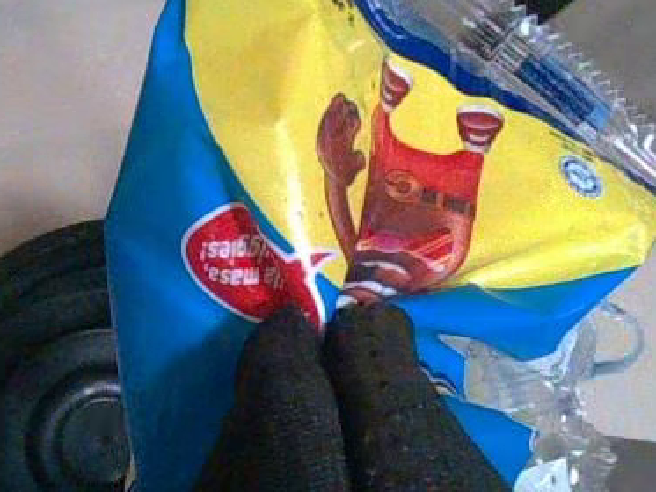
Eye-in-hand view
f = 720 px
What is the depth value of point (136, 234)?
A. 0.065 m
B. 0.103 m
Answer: B
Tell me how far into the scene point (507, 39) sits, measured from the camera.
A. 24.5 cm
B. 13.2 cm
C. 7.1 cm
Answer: B
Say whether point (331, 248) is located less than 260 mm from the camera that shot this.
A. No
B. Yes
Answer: B
